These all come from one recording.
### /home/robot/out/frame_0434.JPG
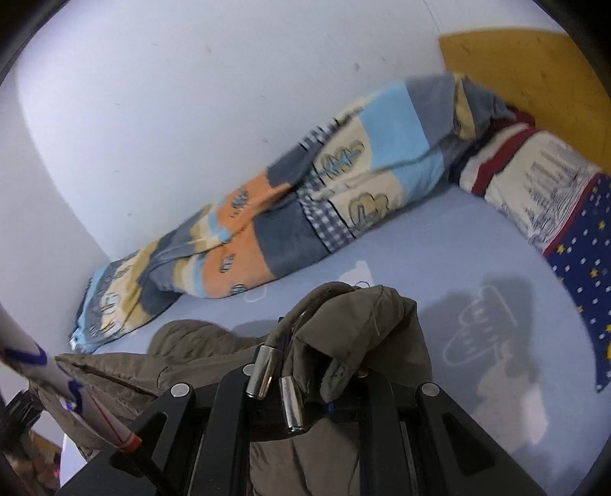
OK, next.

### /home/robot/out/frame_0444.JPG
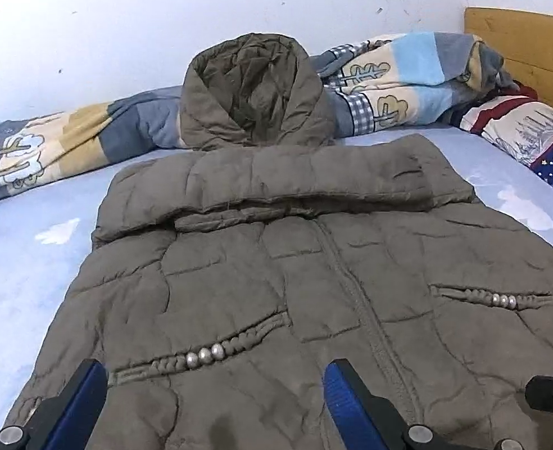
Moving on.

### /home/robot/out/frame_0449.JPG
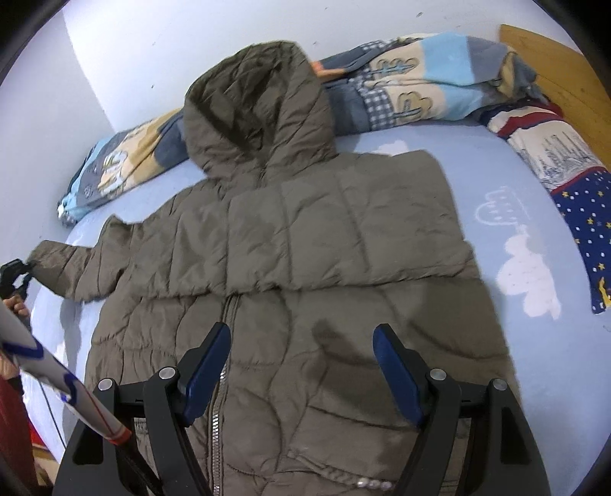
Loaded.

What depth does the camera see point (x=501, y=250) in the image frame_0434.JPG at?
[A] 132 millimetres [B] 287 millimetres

[B]

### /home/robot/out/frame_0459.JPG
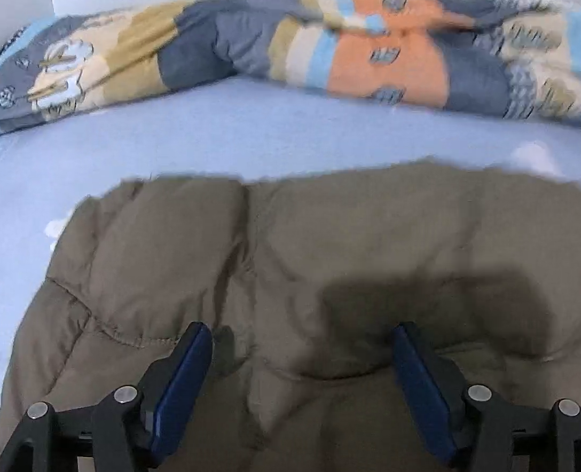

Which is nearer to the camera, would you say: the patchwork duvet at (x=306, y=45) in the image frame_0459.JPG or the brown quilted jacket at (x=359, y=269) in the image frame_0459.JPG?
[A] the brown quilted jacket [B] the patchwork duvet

[A]

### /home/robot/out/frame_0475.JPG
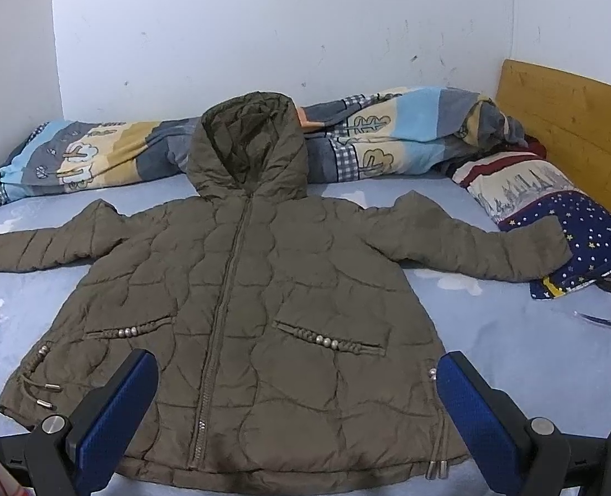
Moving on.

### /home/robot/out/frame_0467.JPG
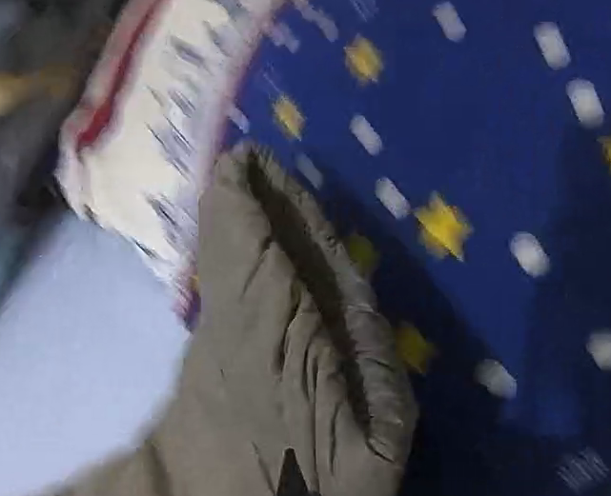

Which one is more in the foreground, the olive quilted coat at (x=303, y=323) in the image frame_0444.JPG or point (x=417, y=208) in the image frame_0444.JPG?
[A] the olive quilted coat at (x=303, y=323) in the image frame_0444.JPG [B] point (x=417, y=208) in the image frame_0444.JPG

[A]

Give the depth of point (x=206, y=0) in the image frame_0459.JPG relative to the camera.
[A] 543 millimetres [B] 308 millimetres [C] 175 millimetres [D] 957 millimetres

[A]

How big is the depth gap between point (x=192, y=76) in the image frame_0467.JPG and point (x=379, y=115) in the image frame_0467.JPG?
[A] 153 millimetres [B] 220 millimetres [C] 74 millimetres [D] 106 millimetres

[A]

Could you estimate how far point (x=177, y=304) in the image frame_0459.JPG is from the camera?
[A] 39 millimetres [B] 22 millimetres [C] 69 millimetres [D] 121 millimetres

[D]

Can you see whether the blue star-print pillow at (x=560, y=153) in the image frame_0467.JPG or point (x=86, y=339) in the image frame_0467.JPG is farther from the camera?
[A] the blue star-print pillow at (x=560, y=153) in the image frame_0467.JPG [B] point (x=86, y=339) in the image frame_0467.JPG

[B]

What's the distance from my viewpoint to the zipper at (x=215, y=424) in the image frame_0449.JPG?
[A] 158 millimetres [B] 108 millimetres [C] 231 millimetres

[A]

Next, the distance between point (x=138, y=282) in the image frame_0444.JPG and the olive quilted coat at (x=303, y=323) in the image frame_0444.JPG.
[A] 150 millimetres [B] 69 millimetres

[A]

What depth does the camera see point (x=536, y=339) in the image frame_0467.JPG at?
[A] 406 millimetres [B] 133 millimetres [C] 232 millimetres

[B]

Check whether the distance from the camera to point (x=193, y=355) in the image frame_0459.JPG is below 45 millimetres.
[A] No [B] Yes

[A]

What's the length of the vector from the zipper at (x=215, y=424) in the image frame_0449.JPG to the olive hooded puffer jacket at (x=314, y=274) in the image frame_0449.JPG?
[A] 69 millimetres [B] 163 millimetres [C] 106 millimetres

[B]

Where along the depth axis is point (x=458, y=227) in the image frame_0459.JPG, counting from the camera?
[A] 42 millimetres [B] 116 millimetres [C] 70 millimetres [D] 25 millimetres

[B]

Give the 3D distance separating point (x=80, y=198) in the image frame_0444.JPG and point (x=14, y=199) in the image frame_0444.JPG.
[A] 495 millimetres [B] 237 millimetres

[B]

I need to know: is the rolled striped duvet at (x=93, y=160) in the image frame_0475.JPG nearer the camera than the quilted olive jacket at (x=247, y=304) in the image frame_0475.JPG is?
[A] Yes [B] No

[B]

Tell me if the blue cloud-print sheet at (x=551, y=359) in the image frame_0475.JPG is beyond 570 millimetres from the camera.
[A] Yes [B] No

[B]

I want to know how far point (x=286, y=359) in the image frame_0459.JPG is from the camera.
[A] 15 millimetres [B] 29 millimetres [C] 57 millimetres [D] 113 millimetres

[D]

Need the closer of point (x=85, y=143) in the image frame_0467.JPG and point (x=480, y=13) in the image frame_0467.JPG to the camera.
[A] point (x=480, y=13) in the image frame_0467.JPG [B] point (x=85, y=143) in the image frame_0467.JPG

[A]

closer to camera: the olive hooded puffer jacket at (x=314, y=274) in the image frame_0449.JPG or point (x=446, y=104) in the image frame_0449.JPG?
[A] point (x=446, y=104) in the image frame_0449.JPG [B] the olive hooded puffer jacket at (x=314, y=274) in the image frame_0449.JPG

[B]

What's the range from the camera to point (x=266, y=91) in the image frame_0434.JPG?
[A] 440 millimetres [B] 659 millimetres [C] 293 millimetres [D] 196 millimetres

[B]

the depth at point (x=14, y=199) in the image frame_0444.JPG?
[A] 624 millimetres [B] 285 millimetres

[A]

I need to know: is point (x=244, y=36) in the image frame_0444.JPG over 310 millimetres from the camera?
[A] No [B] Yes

[B]

